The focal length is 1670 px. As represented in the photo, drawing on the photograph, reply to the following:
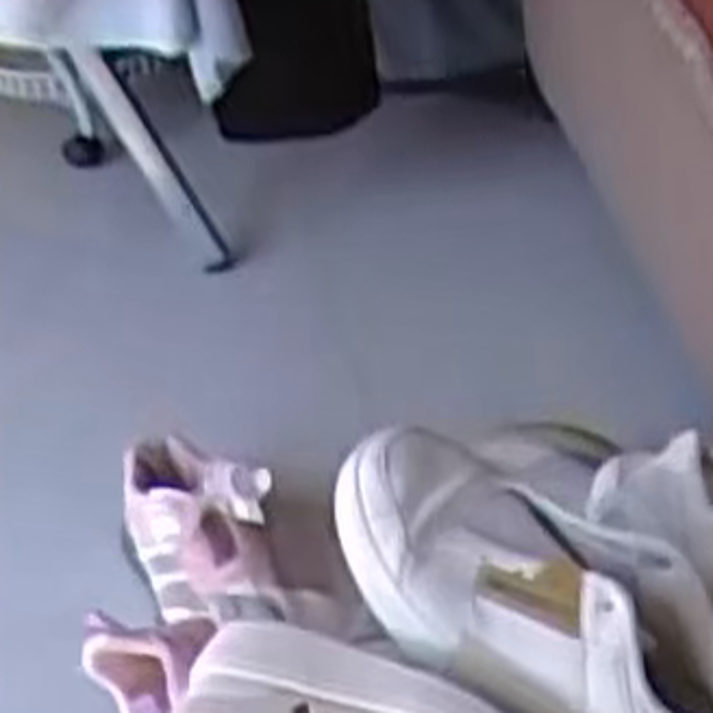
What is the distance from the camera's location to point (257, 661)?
88.6 cm

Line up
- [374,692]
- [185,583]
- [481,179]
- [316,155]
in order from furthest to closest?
[481,179], [316,155], [185,583], [374,692]

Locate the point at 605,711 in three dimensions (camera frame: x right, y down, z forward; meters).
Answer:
(0.124, 0.176, 0.819)

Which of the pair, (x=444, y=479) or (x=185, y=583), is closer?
(x=444, y=479)

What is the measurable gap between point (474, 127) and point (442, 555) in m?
0.958

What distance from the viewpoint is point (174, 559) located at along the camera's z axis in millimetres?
1256

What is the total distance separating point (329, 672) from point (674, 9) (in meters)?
0.539

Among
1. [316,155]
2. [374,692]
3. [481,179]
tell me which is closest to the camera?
[374,692]

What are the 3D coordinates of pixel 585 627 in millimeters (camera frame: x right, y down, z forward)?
(115, 136, 831)

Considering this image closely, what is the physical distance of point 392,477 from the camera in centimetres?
90.8

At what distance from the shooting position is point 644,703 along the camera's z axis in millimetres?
818

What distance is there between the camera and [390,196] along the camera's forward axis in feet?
5.549

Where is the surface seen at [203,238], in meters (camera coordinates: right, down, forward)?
(-0.149, -0.115, 1.648)

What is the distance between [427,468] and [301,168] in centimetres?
69.1

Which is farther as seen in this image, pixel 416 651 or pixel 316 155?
pixel 316 155

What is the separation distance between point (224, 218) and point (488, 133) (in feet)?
1.151

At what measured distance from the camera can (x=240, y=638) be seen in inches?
35.70

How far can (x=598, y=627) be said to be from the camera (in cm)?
83.0

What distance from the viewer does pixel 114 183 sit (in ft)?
5.692

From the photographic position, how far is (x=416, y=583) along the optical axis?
87.6 cm

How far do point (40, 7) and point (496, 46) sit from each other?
2.813ft

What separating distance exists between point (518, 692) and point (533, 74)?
1.185 m
